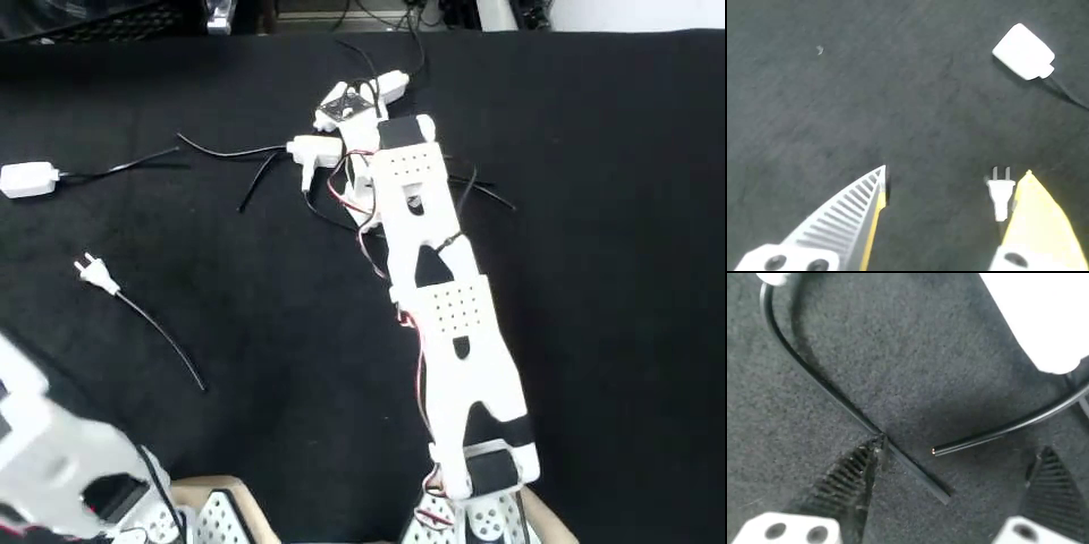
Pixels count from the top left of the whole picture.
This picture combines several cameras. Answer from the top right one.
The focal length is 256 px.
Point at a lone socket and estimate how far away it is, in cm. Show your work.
Pixel: (1023, 52)
Edges: (1004, 36), (1050, 75)
Span in pixels = sqrt((1050 - 1004)^2 + (75 - 36)^2) = 60 px
Actual span: about 5.9 cm
Depth = focal length * actual span / span in pixels = 256 * 5.9 / 60 = 25.2 cm
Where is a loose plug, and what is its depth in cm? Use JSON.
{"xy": [1000, 192], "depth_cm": 26.3}
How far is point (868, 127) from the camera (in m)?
0.27
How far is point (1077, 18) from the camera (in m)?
0.26
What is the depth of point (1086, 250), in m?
0.27
